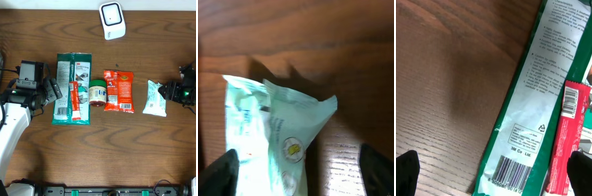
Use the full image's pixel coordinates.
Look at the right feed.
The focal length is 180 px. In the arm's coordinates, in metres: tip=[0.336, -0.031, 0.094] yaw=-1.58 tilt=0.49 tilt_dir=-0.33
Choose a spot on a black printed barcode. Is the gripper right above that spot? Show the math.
Black printed barcode: pixel (505, 174)
Spot straight below the gripper: (476, 128)
Error right in the picture ≈ 0.030 m
Error up in the picture ≈ -0.049 m
Picture right, in the arm's axes = (cos(yaw), sin(yaw)) = (cos(-1.58), sin(-1.58)) = (-0.009, -1.000)
Picture up, in the arm's axes = (-sin(yaw), cos(yaw)) = (1.000, -0.009)
Move = error right × picture right + error up × picture up = 0.030 × (-0.009, -1.000) + (-0.049) × (1.000, -0.009) = (-0.049, -0.030) m
Goal = tip + move = (0.336, -0.031) + (-0.049, -0.030) = (0.287, -0.061) m
Distance to move = √((-0.049)² + (-0.030)²) = 0.057 m
Lined up (within 0.02 m)? 0.057 ≥ 0.02, so no
